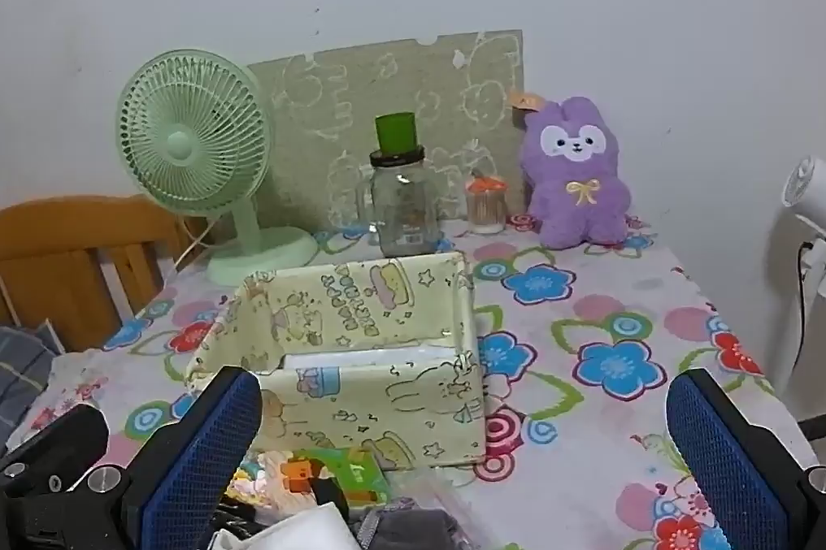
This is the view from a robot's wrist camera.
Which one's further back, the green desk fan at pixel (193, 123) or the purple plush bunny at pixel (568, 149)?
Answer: the purple plush bunny
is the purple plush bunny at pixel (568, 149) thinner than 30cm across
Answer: Yes.
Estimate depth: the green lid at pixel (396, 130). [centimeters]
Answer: 61.2cm from the camera.
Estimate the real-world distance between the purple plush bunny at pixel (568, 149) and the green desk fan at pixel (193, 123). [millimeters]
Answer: It comes to 473mm.
